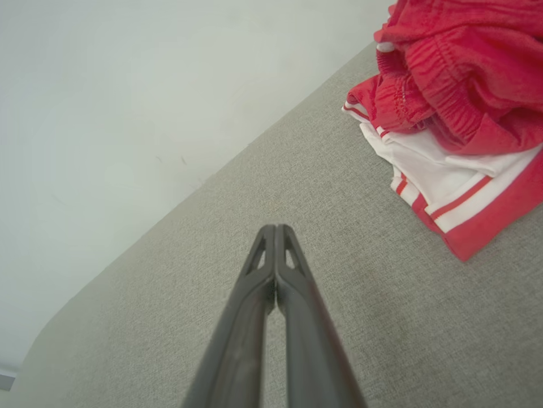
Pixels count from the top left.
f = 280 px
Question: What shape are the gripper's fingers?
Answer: Long and tapered

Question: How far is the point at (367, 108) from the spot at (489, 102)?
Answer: Around 10.4 cm.

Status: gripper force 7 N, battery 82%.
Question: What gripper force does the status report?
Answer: 7 N

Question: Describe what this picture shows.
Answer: A gripper with two grey fingers points over a grey surface, with crumpled red and white striped fabric lying on it and a pale wall beyond.

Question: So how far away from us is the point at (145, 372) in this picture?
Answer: Around 24.4 cm.

